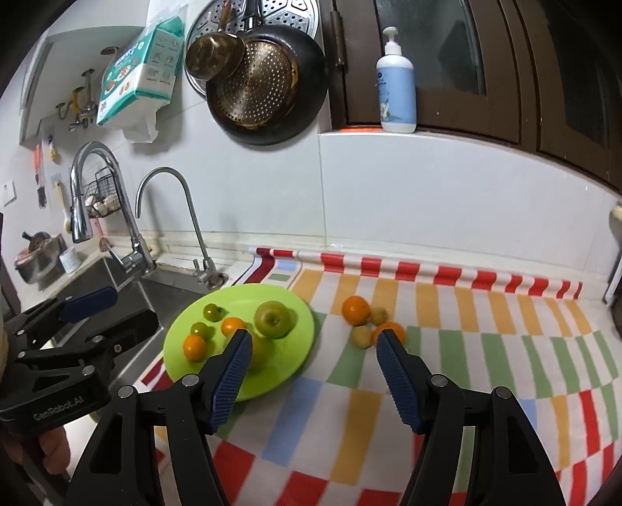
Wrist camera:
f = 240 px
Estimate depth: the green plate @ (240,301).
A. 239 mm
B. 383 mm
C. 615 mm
B
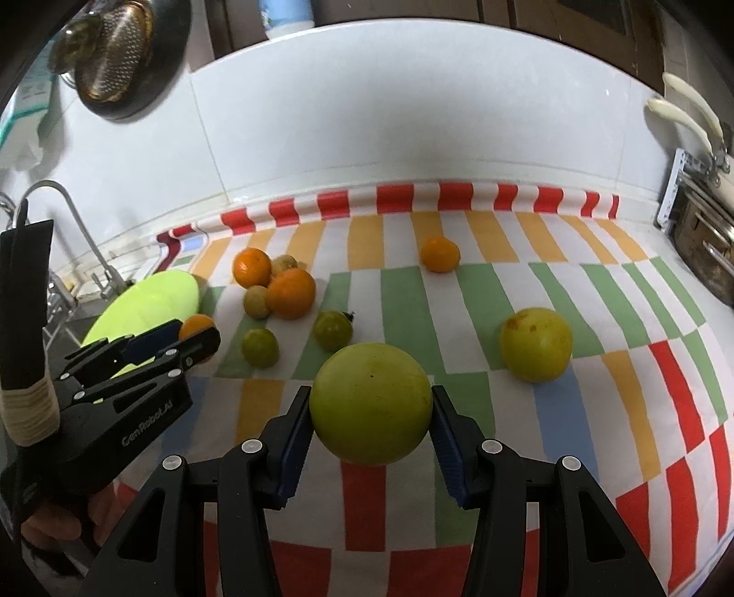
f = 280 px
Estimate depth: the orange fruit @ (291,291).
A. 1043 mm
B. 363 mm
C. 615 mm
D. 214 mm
D
